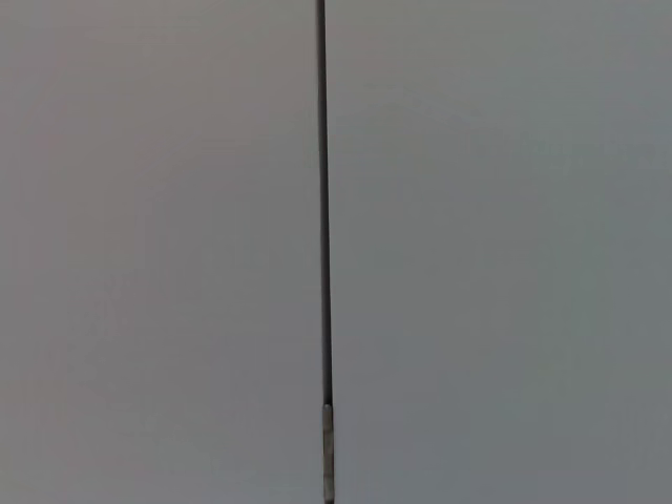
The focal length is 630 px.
What distance is the spot at pixel (383, 193) from the camera at? Answer in cm. Round it. Say it as you would aloud.

twenty-six centimetres

From where this photo was taken, how far away is the spot at pixel (444, 480)? Answer in cm. Round it. Say it as you would aloud.

twenty-seven centimetres

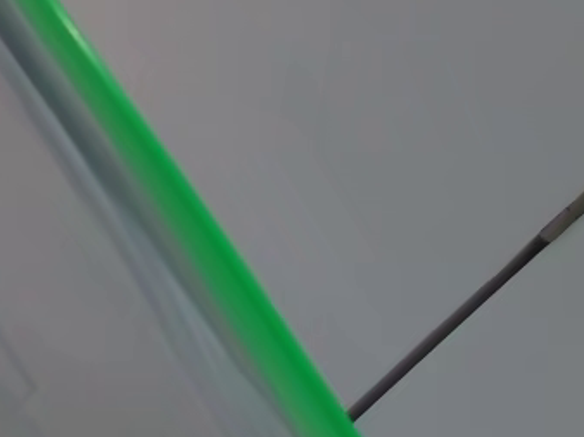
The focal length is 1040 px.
What distance is the spot at pixel (482, 258) from the camera at? Answer in cm. Round it. Say it as you would aloud.

thirty-one centimetres

From where this photo was taken, how far away is the spot at pixel (368, 101)? Answer in cm. Round it. Say it as you would aloud.

thirty-two centimetres

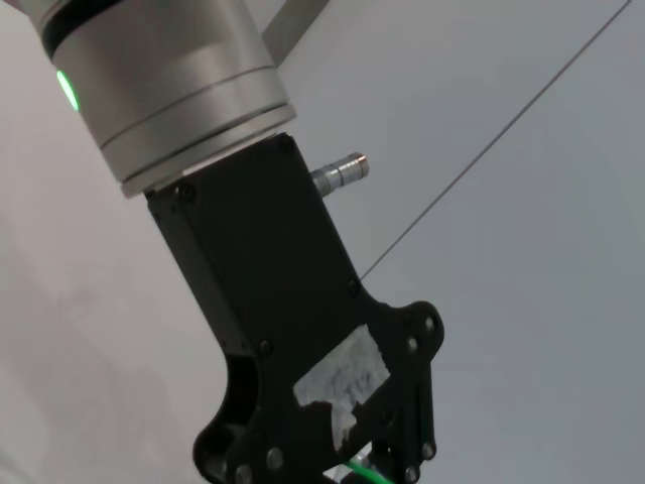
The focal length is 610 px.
What distance is the spot at pixel (152, 107) from the camera at? Answer in cm. Round it. Say it as you would aloud.

thirteen centimetres

From where this photo was taken, how far away is the spot at pixel (15, 413)? Answer in cm. Round it. Say it as you would aloud.

twenty-six centimetres

